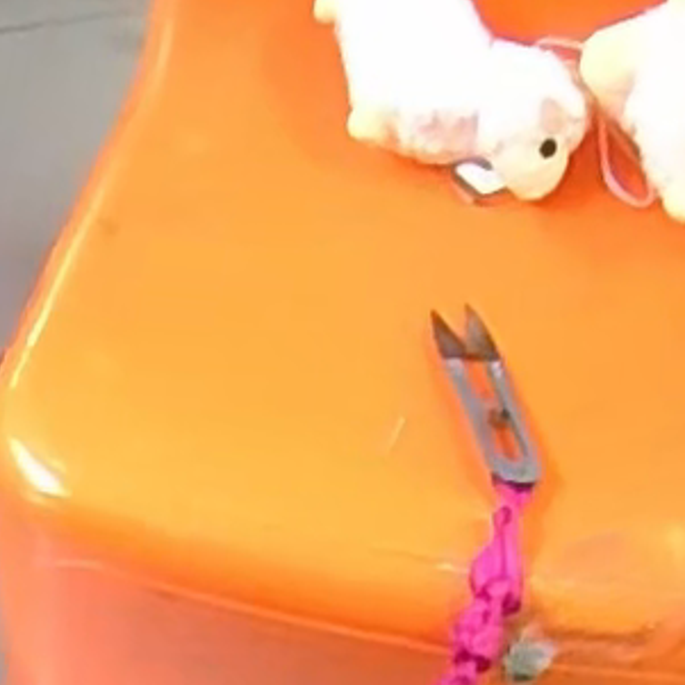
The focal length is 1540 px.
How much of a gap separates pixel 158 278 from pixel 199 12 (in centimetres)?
14.1

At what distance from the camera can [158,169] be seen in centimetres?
62.5

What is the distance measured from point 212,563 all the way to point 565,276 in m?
0.189

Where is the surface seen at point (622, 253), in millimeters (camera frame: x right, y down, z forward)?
(114, -36, 625)

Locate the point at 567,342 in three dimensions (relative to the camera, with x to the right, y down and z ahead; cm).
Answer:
(8.7, 0.0, 59.6)

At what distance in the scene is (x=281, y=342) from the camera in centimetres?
59.0

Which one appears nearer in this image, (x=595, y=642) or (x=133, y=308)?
(x=595, y=642)

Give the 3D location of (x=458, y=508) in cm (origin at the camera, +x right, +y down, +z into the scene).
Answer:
(4.0, 5.7, 53.0)

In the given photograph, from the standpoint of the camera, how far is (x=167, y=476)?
0.547 meters

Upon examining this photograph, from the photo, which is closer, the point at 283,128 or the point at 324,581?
the point at 324,581

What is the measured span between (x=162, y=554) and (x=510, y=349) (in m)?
0.159

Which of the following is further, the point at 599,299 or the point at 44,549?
the point at 599,299

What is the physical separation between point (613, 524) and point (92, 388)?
0.194 meters

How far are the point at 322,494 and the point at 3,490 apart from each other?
0.116 m

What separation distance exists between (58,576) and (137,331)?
0.310 feet

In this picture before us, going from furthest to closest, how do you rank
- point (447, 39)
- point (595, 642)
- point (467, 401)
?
point (447, 39) > point (467, 401) > point (595, 642)

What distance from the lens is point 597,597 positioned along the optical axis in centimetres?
50.4

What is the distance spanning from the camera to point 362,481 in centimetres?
54.6

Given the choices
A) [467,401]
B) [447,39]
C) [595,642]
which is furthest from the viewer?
[447,39]

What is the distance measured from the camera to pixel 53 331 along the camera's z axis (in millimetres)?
585

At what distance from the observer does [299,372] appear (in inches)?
23.00

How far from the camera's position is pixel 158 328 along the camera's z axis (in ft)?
1.903

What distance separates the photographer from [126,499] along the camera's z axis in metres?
0.543
